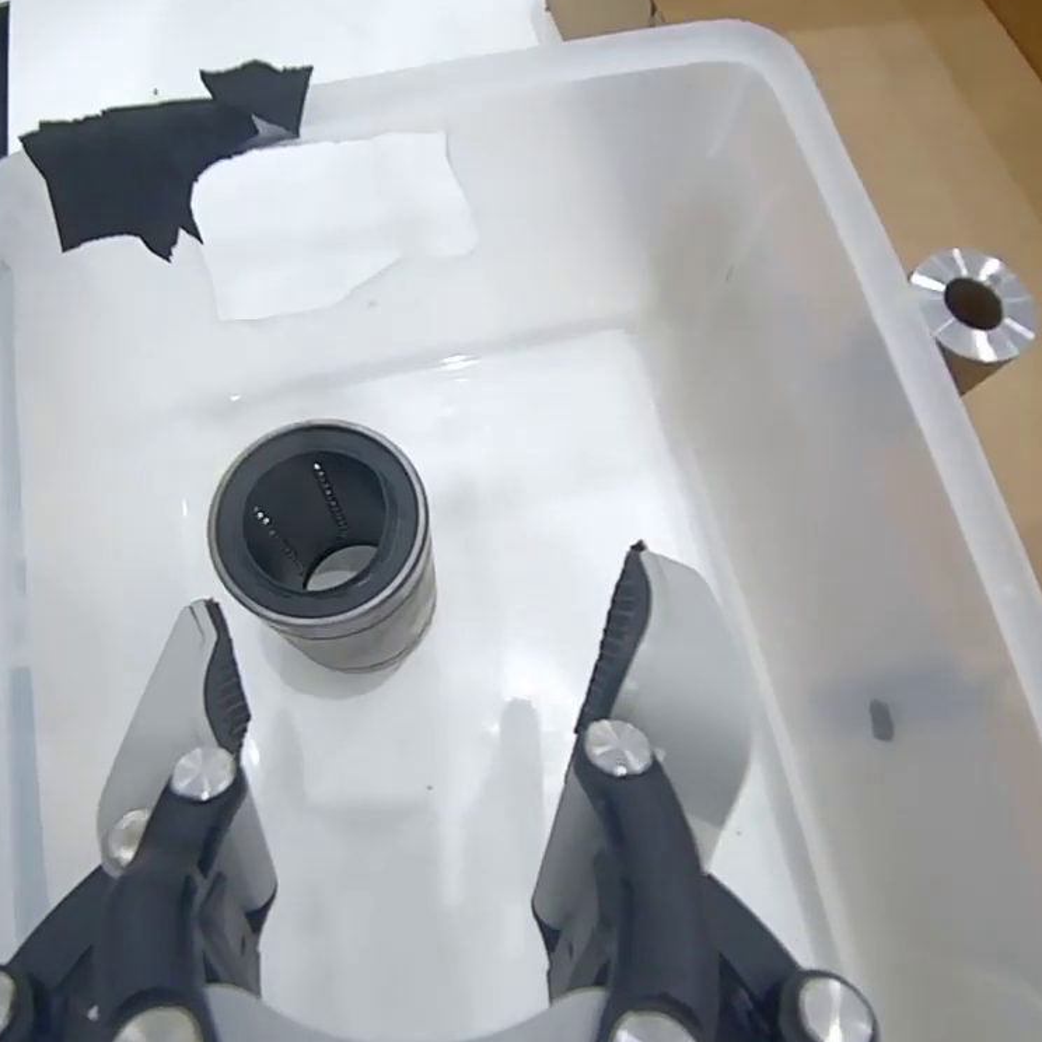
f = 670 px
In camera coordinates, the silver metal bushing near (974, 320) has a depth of 18.6 cm.
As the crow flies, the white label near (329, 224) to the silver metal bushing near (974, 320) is 18.9 cm.
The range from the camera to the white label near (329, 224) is 17.9 cm.
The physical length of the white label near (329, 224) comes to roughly 7.0 cm.
